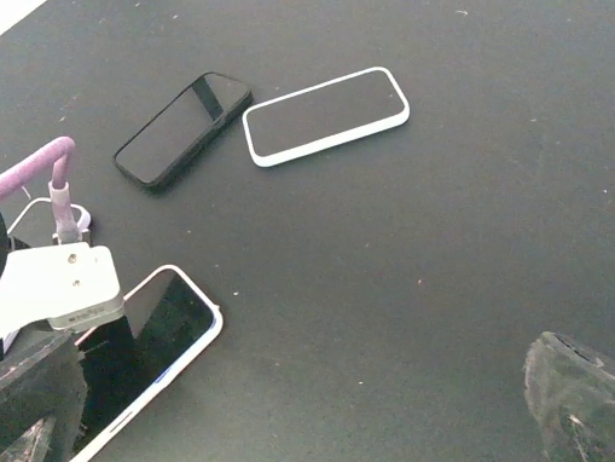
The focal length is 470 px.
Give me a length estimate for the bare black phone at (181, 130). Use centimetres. 15.0 centimetres
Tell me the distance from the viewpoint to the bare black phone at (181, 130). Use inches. 18.7 inches
